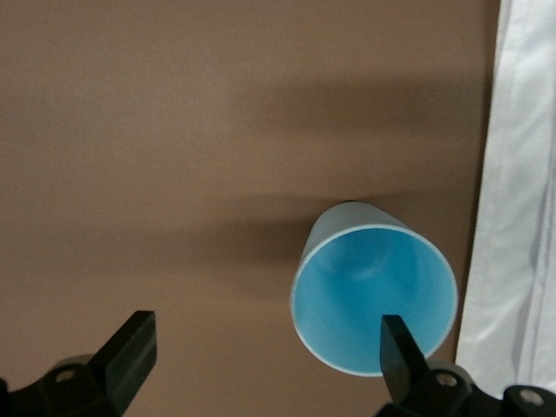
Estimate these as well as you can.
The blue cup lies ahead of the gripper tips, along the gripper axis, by 95mm.
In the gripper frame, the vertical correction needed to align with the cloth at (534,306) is 27mm down.
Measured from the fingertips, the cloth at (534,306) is 199mm away.
